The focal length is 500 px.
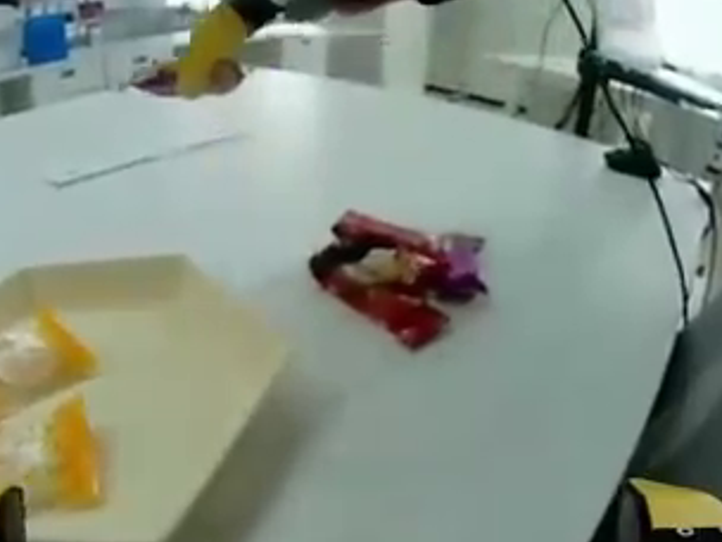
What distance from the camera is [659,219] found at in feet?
1.670

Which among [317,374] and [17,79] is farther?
[17,79]

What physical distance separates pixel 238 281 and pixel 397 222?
163mm

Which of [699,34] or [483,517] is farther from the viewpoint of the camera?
[699,34]

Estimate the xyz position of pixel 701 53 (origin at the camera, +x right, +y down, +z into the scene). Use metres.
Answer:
(3.016, -1.877, 3.334)

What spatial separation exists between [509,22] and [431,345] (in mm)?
4831

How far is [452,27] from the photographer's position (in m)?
4.612

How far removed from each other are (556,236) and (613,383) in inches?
7.89

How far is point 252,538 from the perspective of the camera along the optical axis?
0.573ft

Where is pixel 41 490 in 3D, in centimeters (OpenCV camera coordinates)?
(-12.7, 8.9, 15.8)

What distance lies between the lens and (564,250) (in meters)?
0.416

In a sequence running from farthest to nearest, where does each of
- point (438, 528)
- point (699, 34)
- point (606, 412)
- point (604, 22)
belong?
point (699, 34)
point (604, 22)
point (606, 412)
point (438, 528)

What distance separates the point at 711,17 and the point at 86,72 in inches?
183.28

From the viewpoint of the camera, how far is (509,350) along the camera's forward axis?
11.47 inches

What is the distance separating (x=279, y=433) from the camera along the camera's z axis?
0.225m

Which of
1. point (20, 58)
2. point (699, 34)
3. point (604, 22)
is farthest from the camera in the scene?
point (699, 34)

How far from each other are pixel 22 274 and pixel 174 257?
0.341ft

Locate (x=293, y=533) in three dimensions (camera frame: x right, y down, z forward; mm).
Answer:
(-25, 104, 179)

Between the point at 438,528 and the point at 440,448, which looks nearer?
the point at 438,528

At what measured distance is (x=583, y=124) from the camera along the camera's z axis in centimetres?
99.4

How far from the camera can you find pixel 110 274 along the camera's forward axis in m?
0.285

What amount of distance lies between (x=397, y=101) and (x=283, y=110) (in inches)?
9.49

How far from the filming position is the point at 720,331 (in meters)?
0.279
